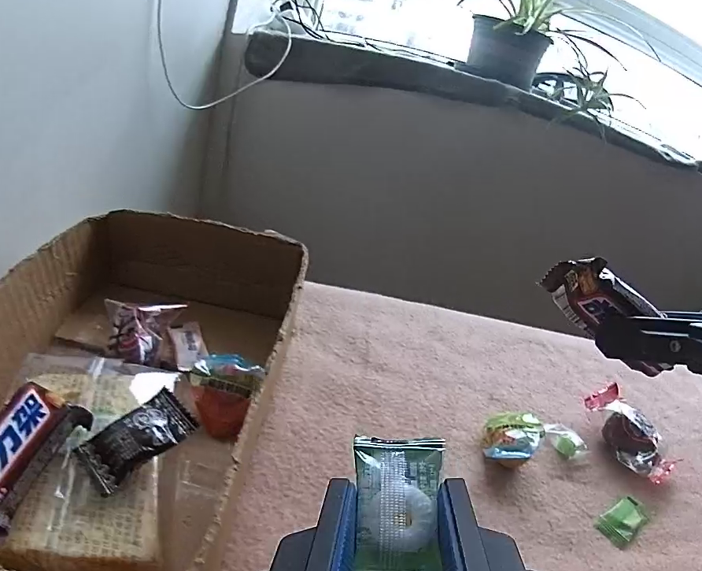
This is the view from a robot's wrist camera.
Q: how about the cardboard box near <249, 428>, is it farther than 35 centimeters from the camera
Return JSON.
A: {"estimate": false}
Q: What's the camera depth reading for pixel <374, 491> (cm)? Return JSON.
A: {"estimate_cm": 10.9}
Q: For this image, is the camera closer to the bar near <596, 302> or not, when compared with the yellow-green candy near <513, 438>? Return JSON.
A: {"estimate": true}
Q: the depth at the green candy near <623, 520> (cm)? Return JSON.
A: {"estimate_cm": 23.4}
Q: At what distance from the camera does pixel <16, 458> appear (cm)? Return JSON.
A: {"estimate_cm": 14.1}
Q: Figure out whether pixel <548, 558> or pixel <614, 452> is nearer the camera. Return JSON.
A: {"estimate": "pixel <548, 558>"}
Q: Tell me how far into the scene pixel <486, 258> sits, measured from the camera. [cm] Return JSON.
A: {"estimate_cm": 85.7}
